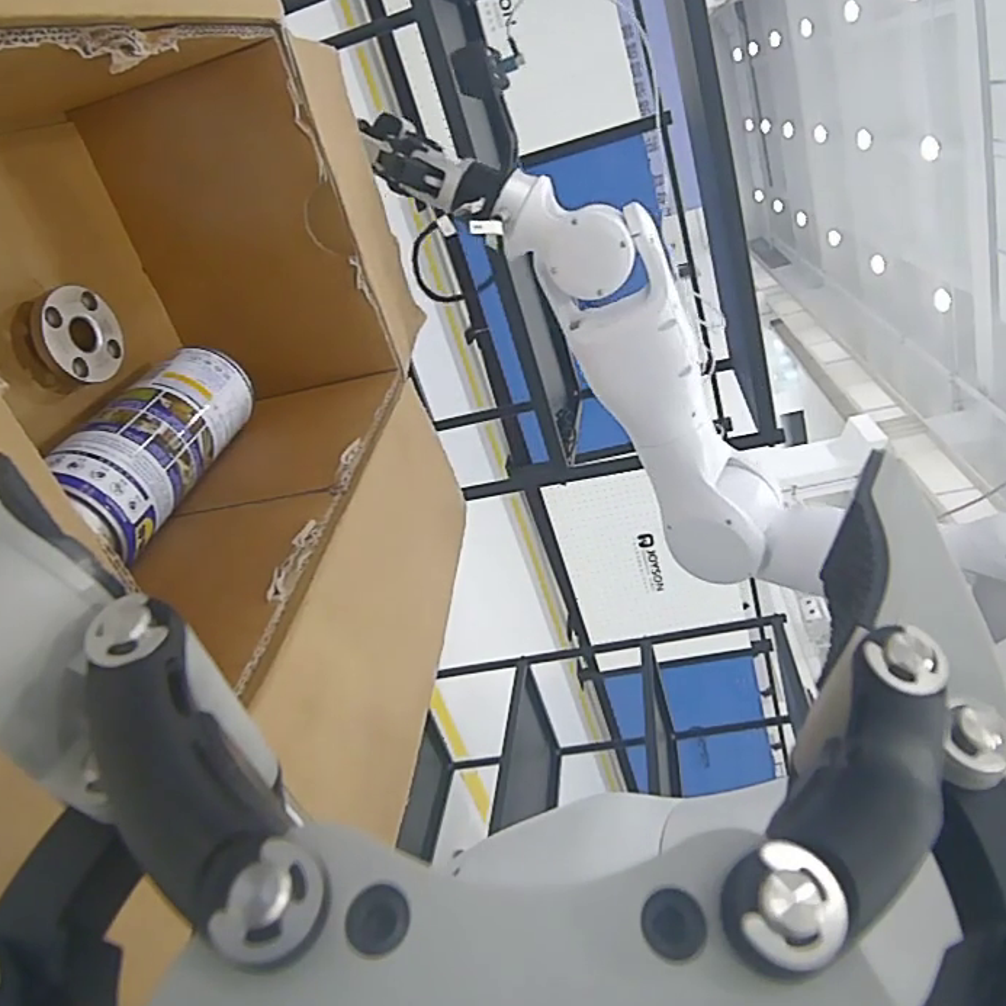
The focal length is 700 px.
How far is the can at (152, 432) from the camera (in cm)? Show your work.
True span ~ 6.3 cm
Opposite edges: (121, 395), (195, 484)
Span in the image = sqrt((195 - 121)**2 + (484 - 395)**2) = 116 px
Distance from the camera = focal length * true span / span in the image = 700 * 6.3 / 116 = 38.0 cm
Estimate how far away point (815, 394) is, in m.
5.952
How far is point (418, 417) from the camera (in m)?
0.495
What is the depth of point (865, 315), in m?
6.069
